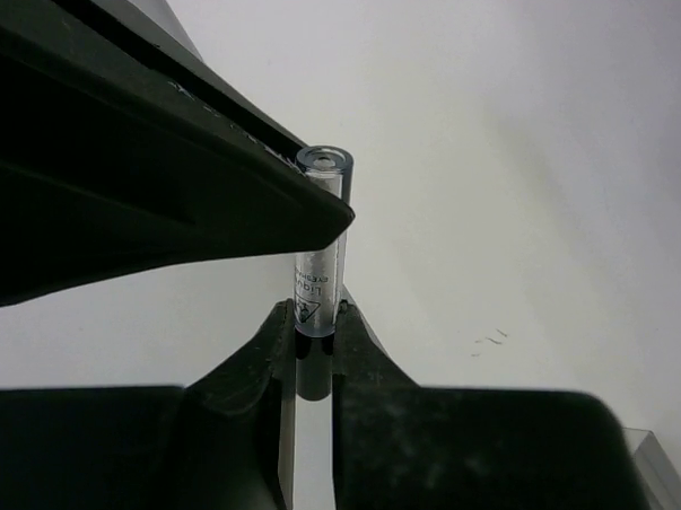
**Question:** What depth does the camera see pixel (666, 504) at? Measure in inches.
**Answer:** approx. 12.3 inches

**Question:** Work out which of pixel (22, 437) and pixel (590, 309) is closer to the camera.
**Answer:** pixel (22, 437)

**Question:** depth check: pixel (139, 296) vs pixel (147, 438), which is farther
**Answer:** pixel (139, 296)

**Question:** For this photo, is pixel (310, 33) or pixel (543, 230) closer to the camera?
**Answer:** pixel (543, 230)

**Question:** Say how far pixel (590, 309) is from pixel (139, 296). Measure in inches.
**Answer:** approx. 20.4 inches

